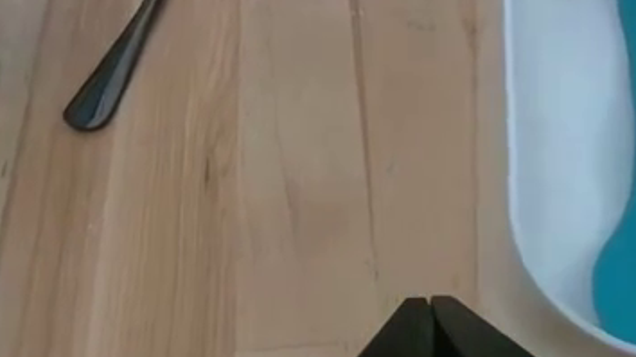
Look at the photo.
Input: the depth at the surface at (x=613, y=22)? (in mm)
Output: 220 millimetres
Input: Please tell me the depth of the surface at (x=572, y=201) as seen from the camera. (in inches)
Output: 7.2 inches
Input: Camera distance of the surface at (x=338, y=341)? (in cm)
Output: 17.1 centimetres
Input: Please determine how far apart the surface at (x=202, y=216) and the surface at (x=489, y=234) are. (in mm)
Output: 94 millimetres
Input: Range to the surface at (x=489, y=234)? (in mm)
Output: 182 millimetres
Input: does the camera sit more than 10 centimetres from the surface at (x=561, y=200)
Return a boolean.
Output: True
